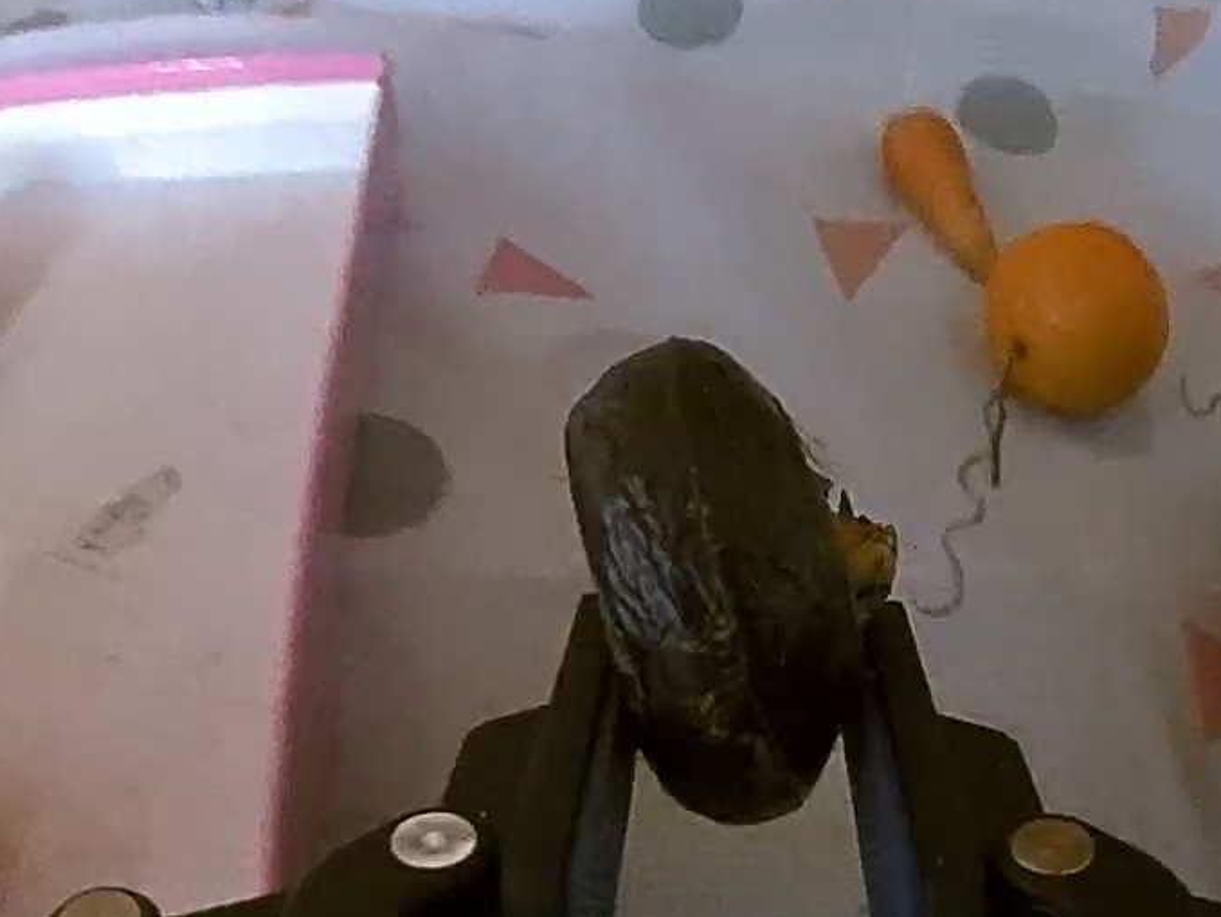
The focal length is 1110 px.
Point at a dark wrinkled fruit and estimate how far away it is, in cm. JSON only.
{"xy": [699, 499], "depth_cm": 9.7}
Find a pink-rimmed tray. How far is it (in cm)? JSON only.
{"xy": [179, 182], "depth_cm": 24.8}
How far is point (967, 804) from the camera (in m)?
0.081
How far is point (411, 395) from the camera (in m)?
0.213
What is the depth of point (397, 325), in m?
0.227
